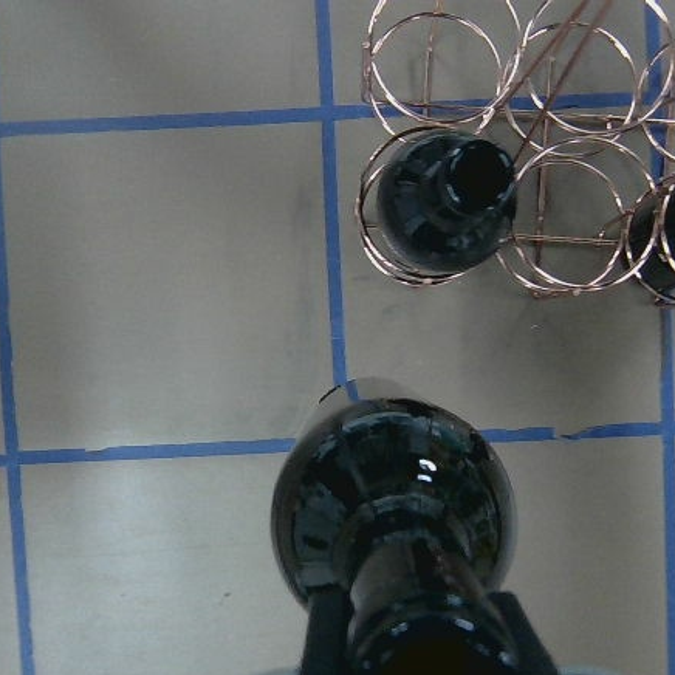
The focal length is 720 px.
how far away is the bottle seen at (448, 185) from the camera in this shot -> approx. 268 mm
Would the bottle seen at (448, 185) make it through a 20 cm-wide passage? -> yes
